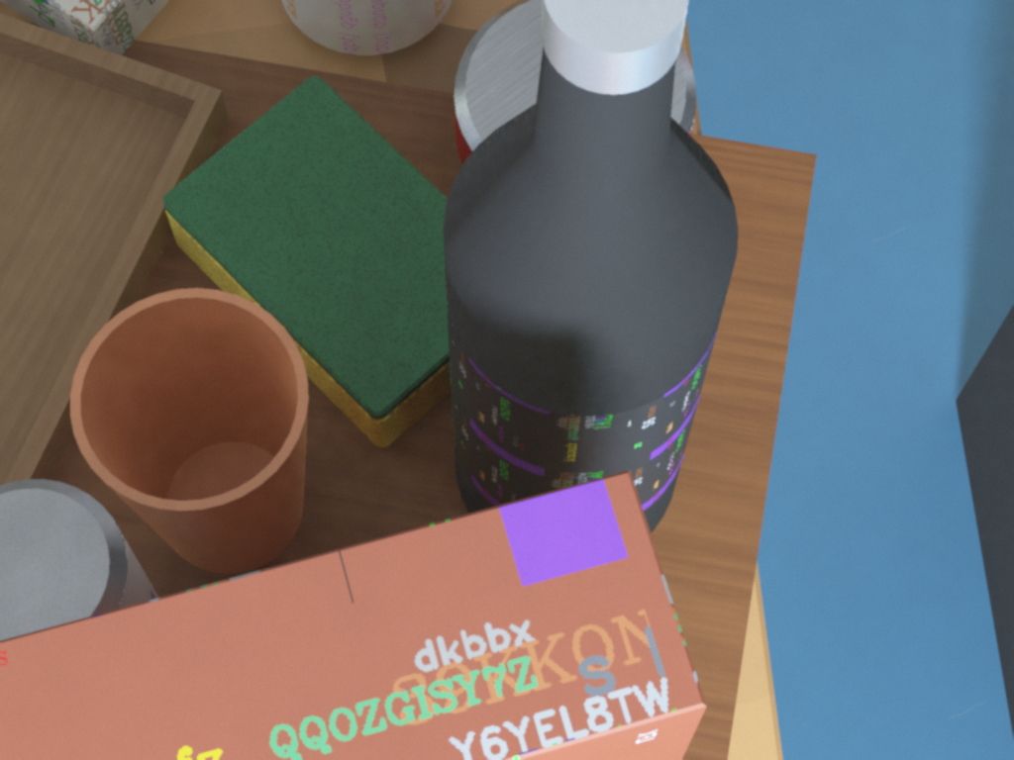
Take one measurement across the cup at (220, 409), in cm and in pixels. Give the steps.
Actual size ≈ 6.8 cm
Edge pixels: (129, 504), (290, 338)
Size in the image = √((290 − 129)² + (504 − 338)²) = 231 px
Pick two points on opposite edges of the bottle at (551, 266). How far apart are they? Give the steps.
Actual size ≈ 7.3 cm
Edge pixels: (445, 266), (733, 266)
Size in the image = 733 − 445 = 288 px
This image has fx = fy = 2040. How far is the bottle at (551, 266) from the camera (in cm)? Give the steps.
Depth = focal length × actual size / size in the image = 2040 × 7.3 / 288 = 51.7 cm
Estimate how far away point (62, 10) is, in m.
0.728
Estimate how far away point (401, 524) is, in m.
0.691
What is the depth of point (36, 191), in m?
0.731
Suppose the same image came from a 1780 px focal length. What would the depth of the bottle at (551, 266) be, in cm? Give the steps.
Depth = focal length × actual size / size in the image = 1780 × 7.3 / 288 = 45.1 cm
